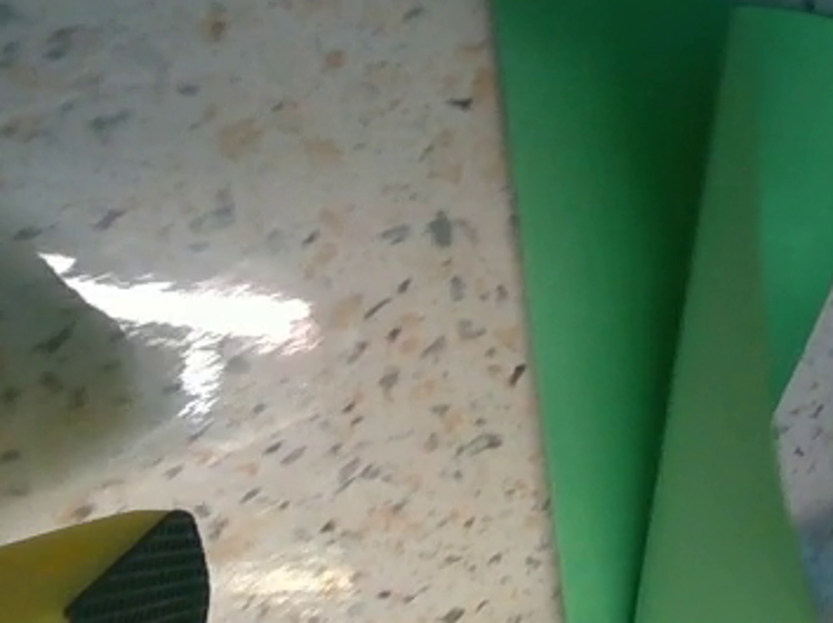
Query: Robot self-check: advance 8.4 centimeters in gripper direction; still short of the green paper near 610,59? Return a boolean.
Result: False
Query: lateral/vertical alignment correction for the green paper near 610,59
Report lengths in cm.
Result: 1 right, 4 up
